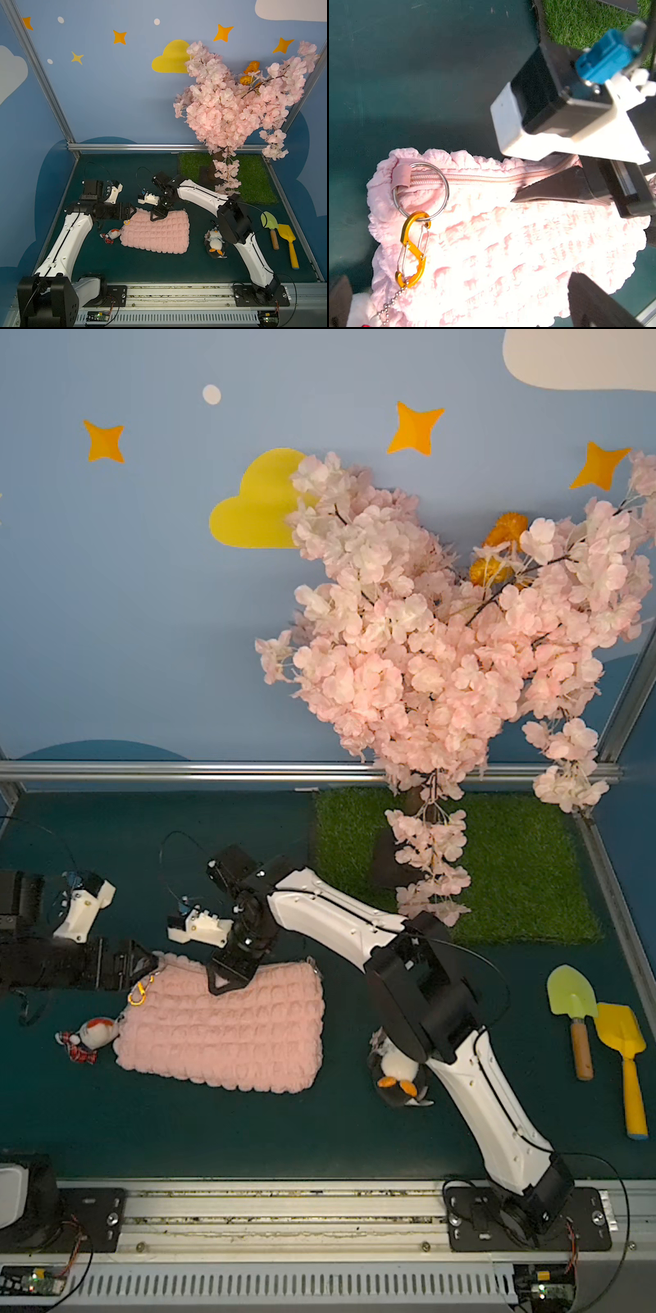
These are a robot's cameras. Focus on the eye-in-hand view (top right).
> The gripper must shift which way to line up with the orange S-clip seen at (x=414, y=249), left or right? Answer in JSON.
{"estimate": "left"}
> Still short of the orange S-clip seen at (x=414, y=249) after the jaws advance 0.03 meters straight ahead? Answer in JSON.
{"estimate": true}
